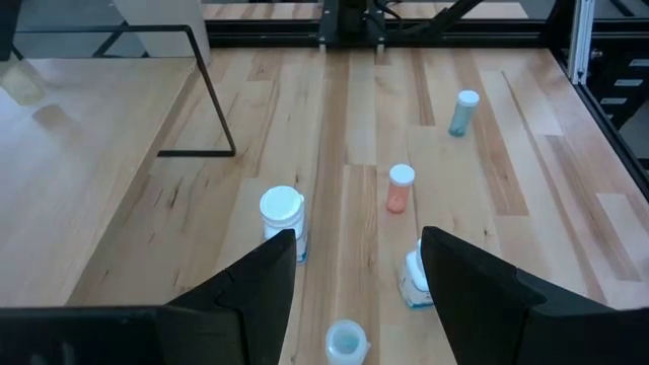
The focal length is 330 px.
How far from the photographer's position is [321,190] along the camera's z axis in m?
0.414

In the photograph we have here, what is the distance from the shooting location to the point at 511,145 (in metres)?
0.449

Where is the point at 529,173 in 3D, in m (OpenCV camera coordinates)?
(0.259, -0.016, 0.418)

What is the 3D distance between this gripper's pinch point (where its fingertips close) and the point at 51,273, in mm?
201

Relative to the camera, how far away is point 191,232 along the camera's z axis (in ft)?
1.253

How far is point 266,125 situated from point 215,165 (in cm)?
9.9

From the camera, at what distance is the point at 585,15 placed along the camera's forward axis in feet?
1.698

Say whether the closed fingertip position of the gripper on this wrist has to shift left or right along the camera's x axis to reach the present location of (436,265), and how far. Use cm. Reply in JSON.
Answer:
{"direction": "right", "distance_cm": 2.1}

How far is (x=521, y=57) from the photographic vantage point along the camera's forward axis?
582 millimetres

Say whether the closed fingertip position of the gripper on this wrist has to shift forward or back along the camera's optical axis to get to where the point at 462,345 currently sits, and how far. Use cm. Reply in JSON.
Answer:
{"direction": "back", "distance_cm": 2.9}

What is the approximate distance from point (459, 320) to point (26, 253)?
0.837 ft

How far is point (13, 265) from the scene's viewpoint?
20.1 centimetres

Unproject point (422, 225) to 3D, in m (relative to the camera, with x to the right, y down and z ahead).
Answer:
(0.109, 0.045, 0.377)

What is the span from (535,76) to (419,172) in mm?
310

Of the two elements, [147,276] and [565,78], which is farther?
[565,78]

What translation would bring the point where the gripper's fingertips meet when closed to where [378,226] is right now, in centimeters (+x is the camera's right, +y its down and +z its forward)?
(4.9, 2.7, 26.9)

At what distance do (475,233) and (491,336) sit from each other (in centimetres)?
32.8

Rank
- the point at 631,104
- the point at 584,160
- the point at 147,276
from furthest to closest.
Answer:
1. the point at 631,104
2. the point at 584,160
3. the point at 147,276

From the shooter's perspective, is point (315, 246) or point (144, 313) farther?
point (315, 246)

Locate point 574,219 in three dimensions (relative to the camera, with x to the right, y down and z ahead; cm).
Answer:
(28.4, 3.8, 37.4)

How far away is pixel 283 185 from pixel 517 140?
0.330 meters

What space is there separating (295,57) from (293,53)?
1.6 centimetres

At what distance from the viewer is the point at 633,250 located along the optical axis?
0.348 metres

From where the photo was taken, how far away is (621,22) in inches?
23.09

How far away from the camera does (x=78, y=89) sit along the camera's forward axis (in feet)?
1.032

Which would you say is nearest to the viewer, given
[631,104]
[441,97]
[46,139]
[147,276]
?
[46,139]
